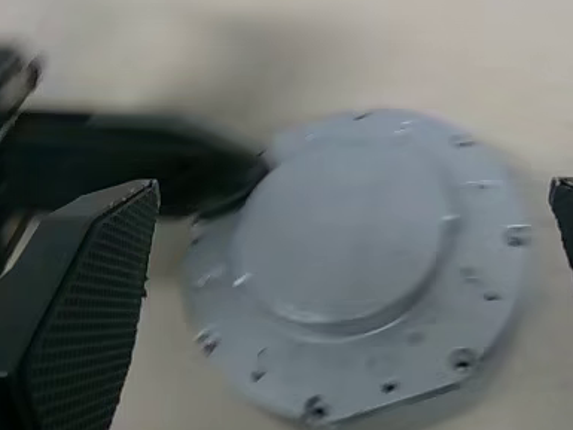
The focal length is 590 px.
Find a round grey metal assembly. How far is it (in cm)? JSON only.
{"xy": [350, 296], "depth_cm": 14.9}
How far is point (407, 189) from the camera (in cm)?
16.3
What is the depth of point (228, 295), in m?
0.167
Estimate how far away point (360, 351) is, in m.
0.148
